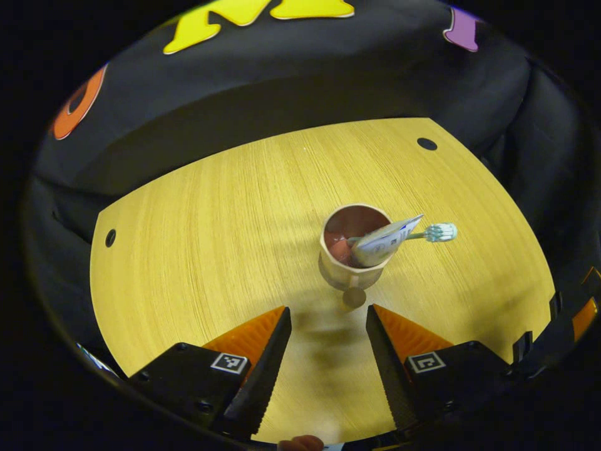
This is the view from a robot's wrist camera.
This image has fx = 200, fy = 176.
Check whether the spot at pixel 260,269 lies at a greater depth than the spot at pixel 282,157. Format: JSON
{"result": false}
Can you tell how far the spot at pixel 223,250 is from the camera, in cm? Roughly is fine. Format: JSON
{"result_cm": 27}
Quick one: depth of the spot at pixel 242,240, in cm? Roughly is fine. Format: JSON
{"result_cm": 27}
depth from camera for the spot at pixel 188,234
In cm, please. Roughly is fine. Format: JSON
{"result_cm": 29}
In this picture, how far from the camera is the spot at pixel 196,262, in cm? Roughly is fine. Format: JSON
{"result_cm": 27}
